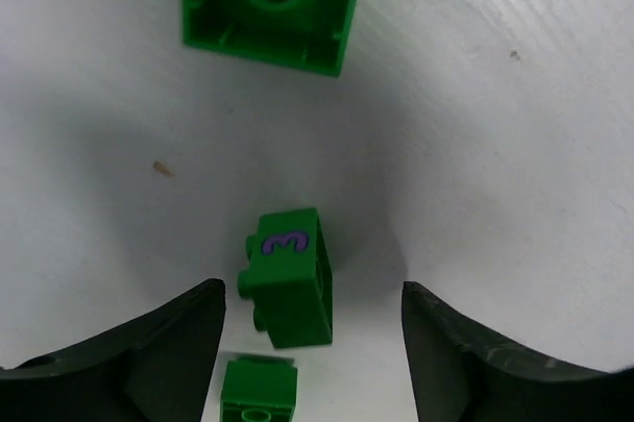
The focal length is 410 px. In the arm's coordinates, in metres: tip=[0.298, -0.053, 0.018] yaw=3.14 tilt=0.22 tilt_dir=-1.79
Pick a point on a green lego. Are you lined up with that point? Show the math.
Green lego: at (295, 28)
Spot straight below the gripper: (311, 289)
Gap right in the image ~ 0.000 m
Gap up in the image ~ 0.089 m
Image right, in the arm's axes = (cos(yaw), sin(yaw)) = (cos(3.14), sin(3.14)) = (-1.000, 0.002)
Image up, in the arm's axes = (-sin(yaw), cos(yaw)) = (-0.002, -1.000)
Move = gap right * image right + gap up * image up = 0.000 * (-1.000, 0.002) + 0.089 * (-0.002, -1.000) = (0.000, -0.089) m
New position = tip + move = (0.298, -0.053) + (0.000, -0.089) = (0.298, -0.142) m
Length of the move = sqrt(0.000**2 + (-0.089)**2) = 0.089 m
Lined up (within 0.02 m)? 0.089 >= 0.02, so no
